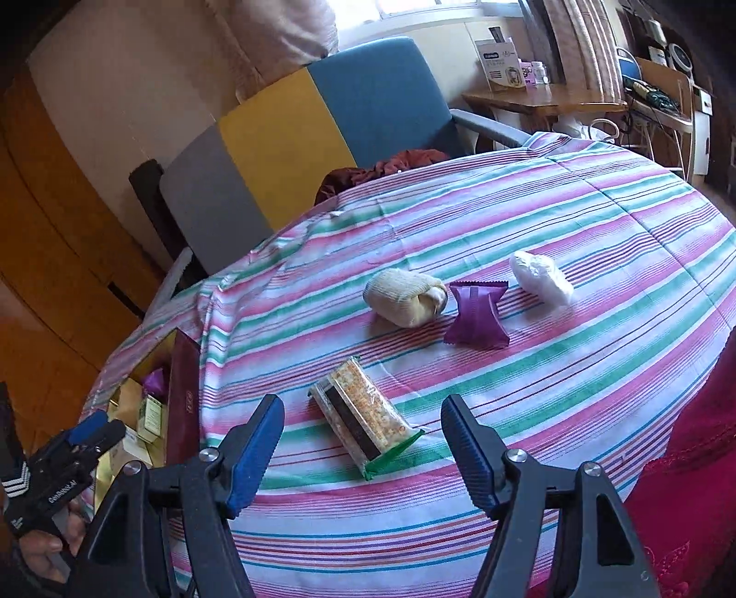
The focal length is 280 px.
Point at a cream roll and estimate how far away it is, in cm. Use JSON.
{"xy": [405, 297], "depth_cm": 24.4}
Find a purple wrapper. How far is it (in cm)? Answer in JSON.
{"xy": [477, 313], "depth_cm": 22.0}
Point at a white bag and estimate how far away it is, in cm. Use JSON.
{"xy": [542, 278], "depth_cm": 20.4}
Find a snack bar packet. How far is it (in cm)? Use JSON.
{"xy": [363, 422], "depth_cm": 20.8}
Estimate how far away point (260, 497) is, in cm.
20.7
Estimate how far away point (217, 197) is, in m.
0.881
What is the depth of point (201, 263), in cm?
104.6
